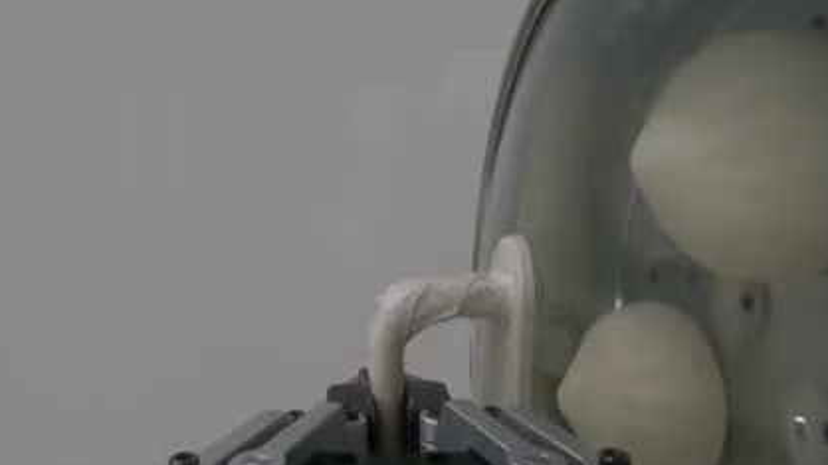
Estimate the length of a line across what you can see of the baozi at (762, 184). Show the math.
Actual size ≈ 7.4 cm
Opposite edges: (762, 30), (762, 281)
Size in pixels = 281 − 30 = 251 px
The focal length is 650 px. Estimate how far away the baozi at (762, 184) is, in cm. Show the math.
Depth = focal length × actual size ÷ size in pixels = 650 × 7.4 ÷ 251 = 19.2 cm
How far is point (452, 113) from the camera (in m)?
0.463
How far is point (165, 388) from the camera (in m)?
0.443
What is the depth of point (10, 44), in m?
0.437
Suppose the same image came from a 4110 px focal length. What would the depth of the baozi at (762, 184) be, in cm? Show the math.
Depth = focal length × actual size ÷ size in pixels = 4110 × 7.4 ÷ 251 = 121.2 cm
